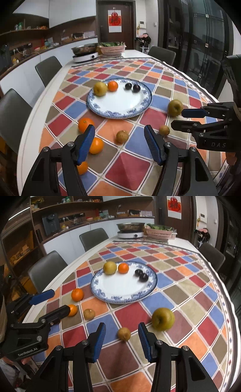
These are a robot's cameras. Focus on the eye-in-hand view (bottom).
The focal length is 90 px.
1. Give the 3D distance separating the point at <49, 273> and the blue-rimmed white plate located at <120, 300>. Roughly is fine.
Around 789 mm, point to point.
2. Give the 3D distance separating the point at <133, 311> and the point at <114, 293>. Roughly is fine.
Around 77 mm, point to point.
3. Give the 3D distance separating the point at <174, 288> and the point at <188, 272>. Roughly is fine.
Around 149 mm, point to point.
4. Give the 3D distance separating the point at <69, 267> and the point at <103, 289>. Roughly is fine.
Around 346 mm, point to point.
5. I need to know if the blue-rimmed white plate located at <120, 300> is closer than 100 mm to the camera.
No.
